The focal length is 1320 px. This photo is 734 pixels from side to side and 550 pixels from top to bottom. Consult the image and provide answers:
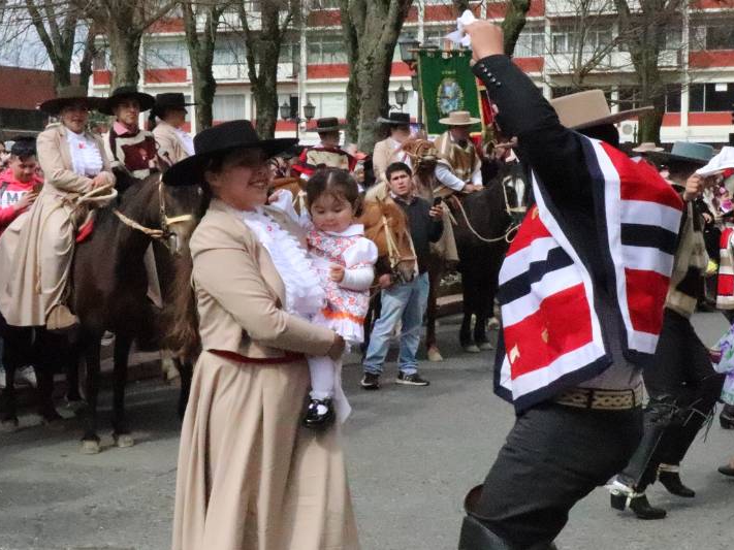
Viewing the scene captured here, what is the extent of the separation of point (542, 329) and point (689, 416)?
3.41 meters

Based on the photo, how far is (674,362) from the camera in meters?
7.06

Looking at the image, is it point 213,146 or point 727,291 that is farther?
point 727,291

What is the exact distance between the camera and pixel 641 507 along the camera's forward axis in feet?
22.9

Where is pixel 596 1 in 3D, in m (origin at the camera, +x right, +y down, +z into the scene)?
(8.08, -9.65, 46.26)

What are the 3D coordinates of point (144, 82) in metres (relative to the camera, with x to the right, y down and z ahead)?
(-11.74, -10.17, 69.73)

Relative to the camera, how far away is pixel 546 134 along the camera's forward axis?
3.79 meters

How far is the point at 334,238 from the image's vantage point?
5.20 metres

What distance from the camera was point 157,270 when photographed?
9373mm

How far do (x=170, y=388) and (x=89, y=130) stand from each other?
8.90ft

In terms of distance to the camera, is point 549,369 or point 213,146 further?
point 213,146

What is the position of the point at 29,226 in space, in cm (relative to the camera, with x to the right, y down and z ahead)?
(-240, -35, 945)

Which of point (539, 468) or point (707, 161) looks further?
point (707, 161)

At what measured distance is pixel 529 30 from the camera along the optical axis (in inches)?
2532

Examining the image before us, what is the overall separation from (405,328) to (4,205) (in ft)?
12.0

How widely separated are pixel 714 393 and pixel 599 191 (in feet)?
11.9

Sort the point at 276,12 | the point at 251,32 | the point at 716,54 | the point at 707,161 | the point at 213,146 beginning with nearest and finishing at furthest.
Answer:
the point at 213,146, the point at 707,161, the point at 276,12, the point at 251,32, the point at 716,54

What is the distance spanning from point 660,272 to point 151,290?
585 centimetres

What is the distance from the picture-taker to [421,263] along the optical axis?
1233cm

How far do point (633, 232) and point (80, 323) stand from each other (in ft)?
20.2

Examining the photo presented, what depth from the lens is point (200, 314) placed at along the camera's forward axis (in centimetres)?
464

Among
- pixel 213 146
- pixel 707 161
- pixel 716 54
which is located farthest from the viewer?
pixel 716 54

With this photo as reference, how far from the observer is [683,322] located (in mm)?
7111
